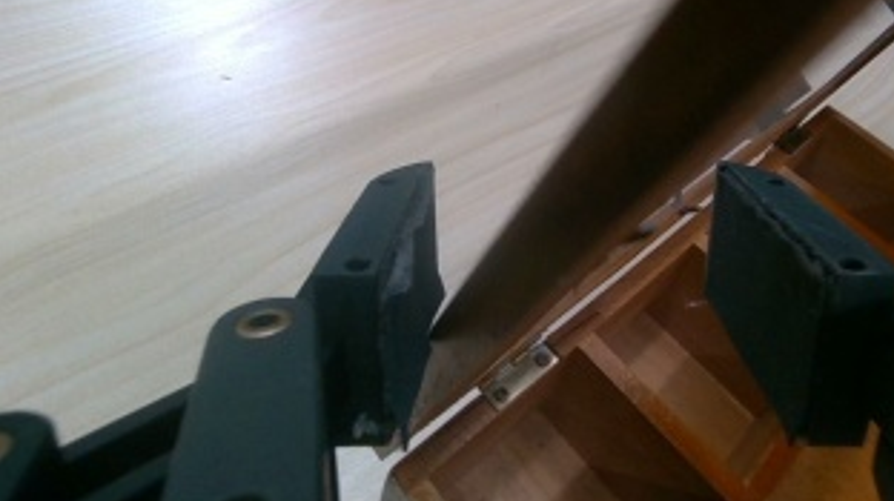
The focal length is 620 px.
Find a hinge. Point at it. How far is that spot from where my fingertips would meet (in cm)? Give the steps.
Where the fingertips would meet: at (569, 207), depth: about 11.2 cm
Hinge: at (537, 362), depth: about 17.5 cm
Ahead = object depth - fingertip depth = 17.5 - 11.2 = 6.3 cm
Right of the fingertips: about -0.3 cm
Down from the fingertips: about 4.7 cm
Straight-line distance = sqrt(ahead^2 + right^2 + down^2) = sqrt(6.3^2 + (-0.3)^2 + 4.7^2) = 7.9 cm
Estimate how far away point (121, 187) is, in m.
0.240
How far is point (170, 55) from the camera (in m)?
0.292
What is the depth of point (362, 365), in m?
0.073
